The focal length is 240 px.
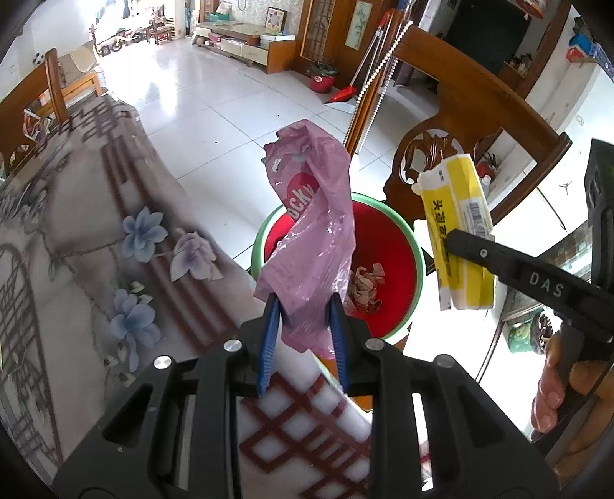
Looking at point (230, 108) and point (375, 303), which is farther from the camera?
point (230, 108)

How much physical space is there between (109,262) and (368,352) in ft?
0.80

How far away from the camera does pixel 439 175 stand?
0.535ft

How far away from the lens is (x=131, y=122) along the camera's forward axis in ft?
0.95

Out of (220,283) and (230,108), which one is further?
(230,108)

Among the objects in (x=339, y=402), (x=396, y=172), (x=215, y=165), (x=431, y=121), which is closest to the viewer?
(x=339, y=402)

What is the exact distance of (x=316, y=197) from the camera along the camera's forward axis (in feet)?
0.41

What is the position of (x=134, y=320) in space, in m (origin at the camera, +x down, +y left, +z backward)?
(0.070, 0.151, -0.160)

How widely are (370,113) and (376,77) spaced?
0.08 metres

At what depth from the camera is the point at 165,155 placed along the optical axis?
1.21 meters

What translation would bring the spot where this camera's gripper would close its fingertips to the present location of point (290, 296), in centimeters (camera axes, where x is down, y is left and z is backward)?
(-0.8, 0.7, 2.0)

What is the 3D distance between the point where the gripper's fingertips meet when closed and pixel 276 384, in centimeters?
8.5

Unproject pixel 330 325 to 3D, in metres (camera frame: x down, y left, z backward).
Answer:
(0.042, -0.012, -0.113)

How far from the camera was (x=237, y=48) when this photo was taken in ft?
6.19

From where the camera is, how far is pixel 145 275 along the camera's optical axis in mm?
181

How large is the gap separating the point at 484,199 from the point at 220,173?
1256 millimetres

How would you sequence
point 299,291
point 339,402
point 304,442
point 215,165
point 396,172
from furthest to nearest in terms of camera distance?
point 215,165, point 396,172, point 339,402, point 304,442, point 299,291

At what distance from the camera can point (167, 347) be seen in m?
0.16

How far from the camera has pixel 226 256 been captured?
8.98 inches

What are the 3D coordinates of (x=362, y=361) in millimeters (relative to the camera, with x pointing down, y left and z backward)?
(41, -19, -72)

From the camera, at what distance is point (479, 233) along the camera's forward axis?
0.456 feet

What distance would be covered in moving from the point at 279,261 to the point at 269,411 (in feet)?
0.41

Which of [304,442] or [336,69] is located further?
[336,69]

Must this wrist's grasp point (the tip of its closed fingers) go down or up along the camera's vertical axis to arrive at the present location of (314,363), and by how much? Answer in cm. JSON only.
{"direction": "down", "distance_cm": 7.1}

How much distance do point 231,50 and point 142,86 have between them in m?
1.08

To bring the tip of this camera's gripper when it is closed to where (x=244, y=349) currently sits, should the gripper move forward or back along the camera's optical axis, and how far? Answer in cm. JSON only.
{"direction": "back", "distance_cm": 5.6}

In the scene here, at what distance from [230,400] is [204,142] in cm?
153.7
